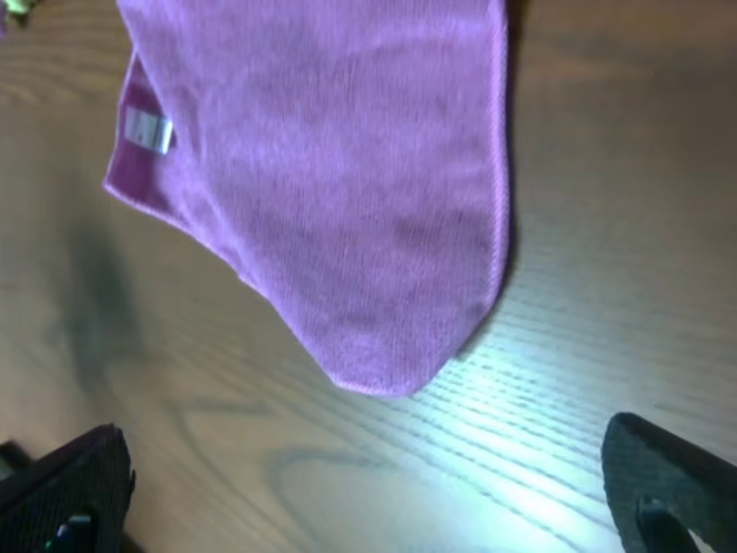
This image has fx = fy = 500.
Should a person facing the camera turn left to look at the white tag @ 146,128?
No
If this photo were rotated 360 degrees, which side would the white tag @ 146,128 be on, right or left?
Left
